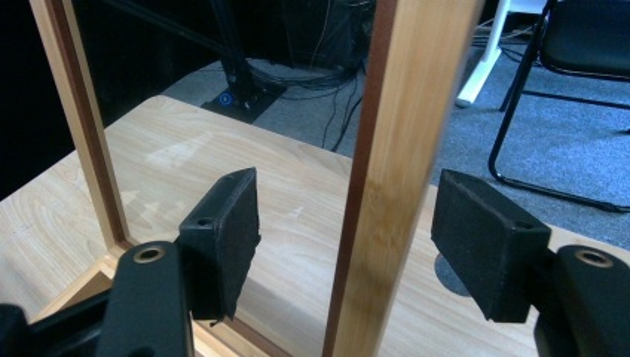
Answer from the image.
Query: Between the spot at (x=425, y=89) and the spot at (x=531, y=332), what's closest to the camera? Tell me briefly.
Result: The spot at (x=425, y=89) is nearer.
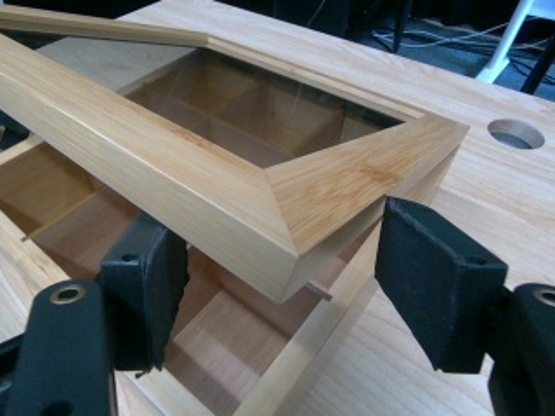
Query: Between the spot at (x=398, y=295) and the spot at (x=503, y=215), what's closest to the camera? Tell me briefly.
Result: The spot at (x=398, y=295) is nearer.
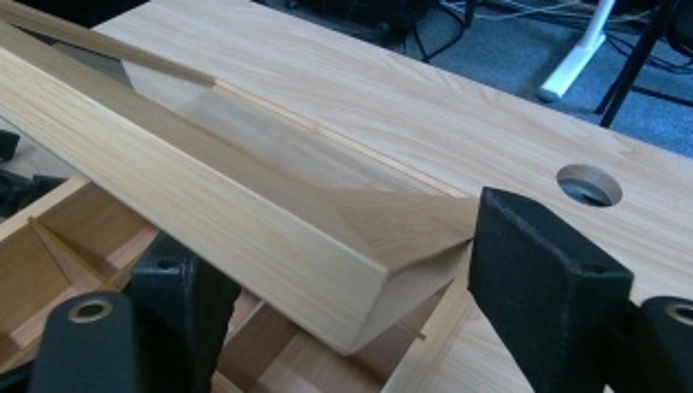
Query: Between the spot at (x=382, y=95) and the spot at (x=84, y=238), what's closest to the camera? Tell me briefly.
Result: The spot at (x=84, y=238) is nearer.
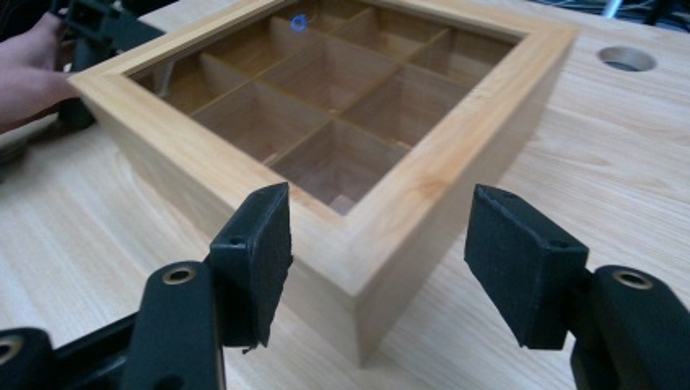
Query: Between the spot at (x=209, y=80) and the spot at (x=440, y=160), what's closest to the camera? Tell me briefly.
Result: The spot at (x=440, y=160) is nearer.
